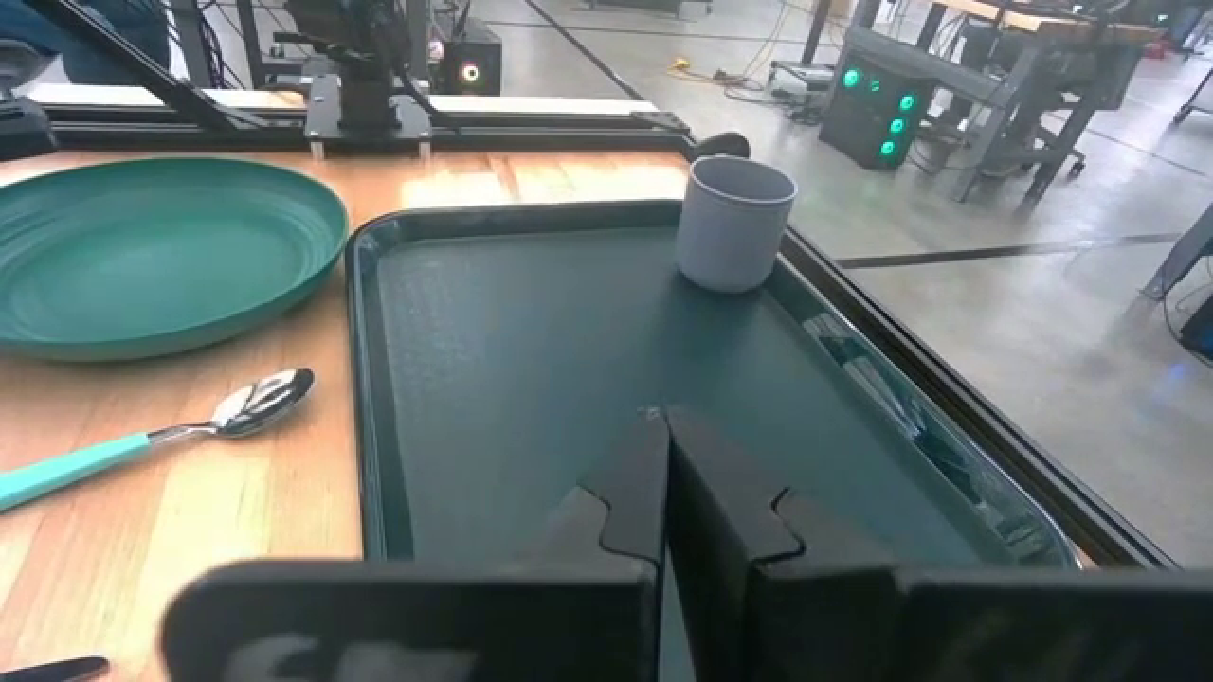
(1) What is the 3D position of the pale grey cup relative to the camera, given as x, y, z in centimeters with axes x right, y down, z forward?
Solution: (10.2, -10.1, 46.6)
